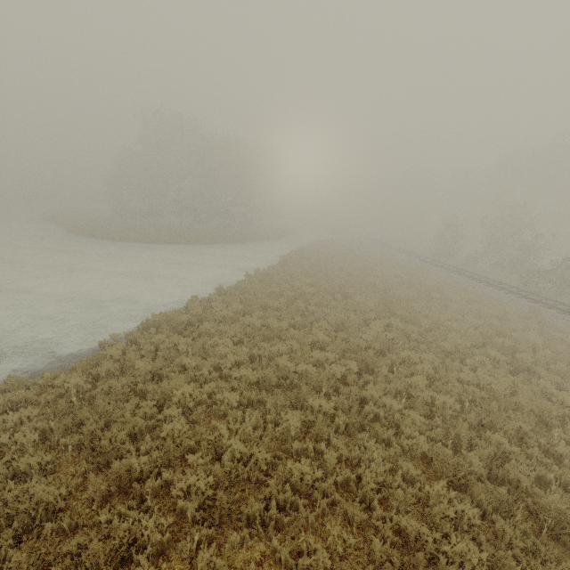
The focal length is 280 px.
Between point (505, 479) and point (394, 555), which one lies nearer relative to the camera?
point (394, 555)

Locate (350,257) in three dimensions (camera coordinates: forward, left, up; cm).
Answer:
(3020, -694, 288)

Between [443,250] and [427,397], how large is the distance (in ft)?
112

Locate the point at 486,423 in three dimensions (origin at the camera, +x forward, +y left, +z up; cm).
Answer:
(701, -496, -341)

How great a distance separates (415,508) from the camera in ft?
17.1

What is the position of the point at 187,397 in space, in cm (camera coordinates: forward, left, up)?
(677, 232, -268)

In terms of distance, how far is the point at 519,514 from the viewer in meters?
4.91

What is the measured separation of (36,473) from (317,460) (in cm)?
507

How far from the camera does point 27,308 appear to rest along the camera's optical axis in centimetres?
1265

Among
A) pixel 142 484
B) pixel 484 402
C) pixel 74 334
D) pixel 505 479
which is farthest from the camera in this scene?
pixel 74 334

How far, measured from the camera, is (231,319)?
11.9 m

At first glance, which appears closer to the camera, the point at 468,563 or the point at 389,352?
the point at 468,563

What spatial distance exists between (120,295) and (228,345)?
8.97 metres

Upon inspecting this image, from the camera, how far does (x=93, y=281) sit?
1723 cm

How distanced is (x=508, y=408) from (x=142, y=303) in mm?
15105

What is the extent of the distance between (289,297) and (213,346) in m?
5.88

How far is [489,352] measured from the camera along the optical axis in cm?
1080

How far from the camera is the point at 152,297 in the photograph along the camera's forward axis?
1550cm

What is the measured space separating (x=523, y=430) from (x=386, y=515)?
15.6 ft

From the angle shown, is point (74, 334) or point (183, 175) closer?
point (74, 334)

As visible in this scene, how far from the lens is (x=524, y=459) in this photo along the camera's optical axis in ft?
20.0

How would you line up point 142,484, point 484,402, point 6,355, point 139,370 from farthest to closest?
point 6,355 → point 484,402 → point 139,370 → point 142,484
